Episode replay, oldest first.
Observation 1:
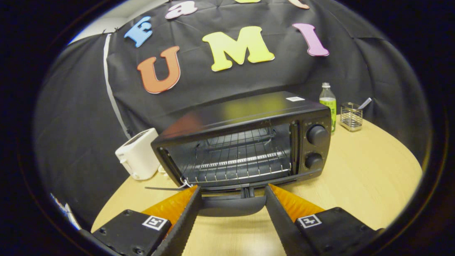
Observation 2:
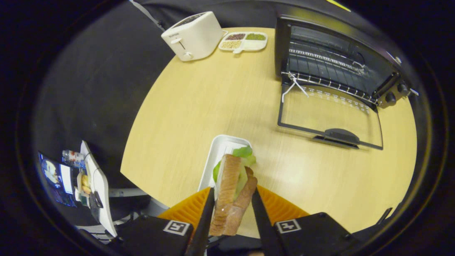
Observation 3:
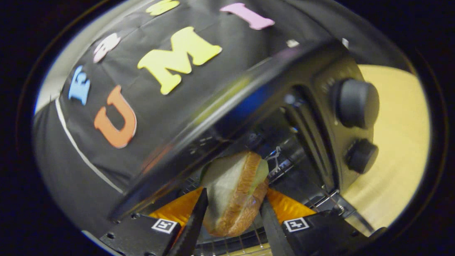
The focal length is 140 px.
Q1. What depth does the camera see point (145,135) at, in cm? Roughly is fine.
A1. Around 58 cm.

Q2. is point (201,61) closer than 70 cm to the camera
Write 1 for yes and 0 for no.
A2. 1

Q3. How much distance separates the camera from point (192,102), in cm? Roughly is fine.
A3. 58 cm, roughly.

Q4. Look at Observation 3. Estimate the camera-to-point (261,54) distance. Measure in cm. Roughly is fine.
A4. The camera is 54 cm from point (261,54).

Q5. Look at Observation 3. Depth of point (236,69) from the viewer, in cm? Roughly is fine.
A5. Somewhere near 55 cm.

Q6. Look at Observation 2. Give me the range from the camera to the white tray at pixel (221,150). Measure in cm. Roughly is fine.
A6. Depth: 25 cm.

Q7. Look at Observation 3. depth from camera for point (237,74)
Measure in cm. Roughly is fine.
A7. That's 56 cm.

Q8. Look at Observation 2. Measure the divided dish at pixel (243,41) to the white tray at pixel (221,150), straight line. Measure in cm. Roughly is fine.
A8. About 43 cm apart.

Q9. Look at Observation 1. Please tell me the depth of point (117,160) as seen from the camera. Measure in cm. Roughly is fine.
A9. I'd estimate 57 cm.

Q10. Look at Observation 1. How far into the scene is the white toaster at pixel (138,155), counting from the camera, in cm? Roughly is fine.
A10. 41 cm or so.

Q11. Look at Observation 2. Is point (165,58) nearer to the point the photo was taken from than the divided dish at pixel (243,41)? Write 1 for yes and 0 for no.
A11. 0

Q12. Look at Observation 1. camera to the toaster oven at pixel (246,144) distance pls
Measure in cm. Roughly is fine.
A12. 41 cm, roughly.

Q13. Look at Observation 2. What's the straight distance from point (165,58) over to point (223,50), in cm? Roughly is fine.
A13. About 28 cm.

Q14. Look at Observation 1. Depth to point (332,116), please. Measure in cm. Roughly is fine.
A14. I'd estimate 36 cm.

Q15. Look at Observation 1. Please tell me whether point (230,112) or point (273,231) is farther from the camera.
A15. Point (230,112).

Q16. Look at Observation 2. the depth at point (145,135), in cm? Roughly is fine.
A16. 33 cm, roughly.

